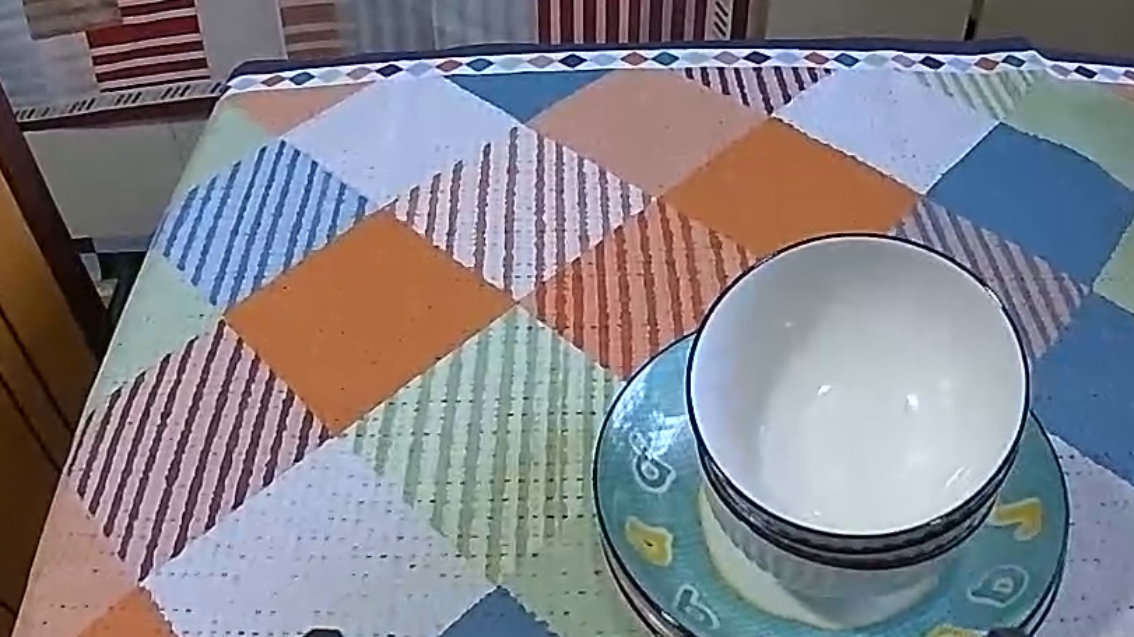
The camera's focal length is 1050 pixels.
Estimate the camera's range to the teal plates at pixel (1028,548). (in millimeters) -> 407 millimeters.
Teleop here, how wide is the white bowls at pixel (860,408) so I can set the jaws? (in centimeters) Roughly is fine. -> It measures about 12 centimeters.
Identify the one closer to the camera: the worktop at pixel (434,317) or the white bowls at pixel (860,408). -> The white bowls is closer.
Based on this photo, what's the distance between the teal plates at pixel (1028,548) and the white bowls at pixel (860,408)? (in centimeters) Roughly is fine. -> Close to 10 centimeters.
